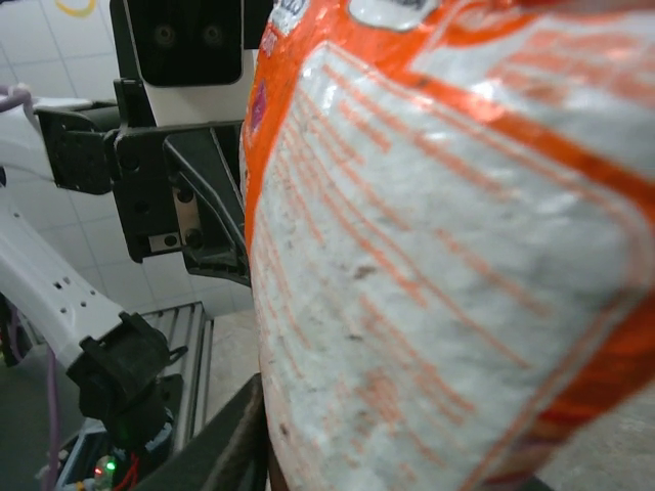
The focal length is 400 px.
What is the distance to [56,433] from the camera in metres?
0.490

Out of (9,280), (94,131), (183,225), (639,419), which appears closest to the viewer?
(183,225)

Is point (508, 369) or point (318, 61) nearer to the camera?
point (508, 369)

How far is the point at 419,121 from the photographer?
0.046 meters

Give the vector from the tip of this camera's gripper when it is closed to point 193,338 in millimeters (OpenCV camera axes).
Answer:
(-229, 117, 563)

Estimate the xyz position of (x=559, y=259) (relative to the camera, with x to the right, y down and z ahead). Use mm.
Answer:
(20, 1, 36)

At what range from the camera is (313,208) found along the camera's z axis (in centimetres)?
6.1

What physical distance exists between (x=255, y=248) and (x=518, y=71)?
5.5 cm

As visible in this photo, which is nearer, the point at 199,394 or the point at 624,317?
the point at 624,317

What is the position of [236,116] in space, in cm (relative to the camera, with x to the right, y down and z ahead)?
(-4.5, -6.2, 19.0)

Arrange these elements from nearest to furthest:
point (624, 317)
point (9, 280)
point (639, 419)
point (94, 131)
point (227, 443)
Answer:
point (624, 317) < point (227, 443) < point (94, 131) < point (9, 280) < point (639, 419)

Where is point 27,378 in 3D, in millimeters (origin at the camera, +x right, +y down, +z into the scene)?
(-478, 209, 622)

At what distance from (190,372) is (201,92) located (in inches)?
19.41

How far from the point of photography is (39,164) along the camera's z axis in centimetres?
29.5

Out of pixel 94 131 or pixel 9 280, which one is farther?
pixel 9 280

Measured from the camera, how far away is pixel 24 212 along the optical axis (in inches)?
24.62

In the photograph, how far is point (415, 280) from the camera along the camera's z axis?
0.153ft

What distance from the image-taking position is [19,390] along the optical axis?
596 mm

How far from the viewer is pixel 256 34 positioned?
0.169m

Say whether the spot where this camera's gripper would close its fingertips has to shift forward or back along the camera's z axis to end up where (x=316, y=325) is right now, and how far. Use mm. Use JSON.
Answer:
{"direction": "back", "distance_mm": 33}

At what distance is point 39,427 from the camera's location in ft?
1.707

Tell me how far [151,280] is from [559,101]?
780mm

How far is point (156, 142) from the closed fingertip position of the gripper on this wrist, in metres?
0.136

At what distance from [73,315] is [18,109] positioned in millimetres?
195

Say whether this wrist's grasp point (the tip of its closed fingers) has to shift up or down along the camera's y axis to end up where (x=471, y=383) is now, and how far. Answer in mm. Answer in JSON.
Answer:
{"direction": "up", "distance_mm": 20}

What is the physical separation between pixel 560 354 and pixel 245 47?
0.175 m

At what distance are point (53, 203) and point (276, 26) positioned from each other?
2.296ft
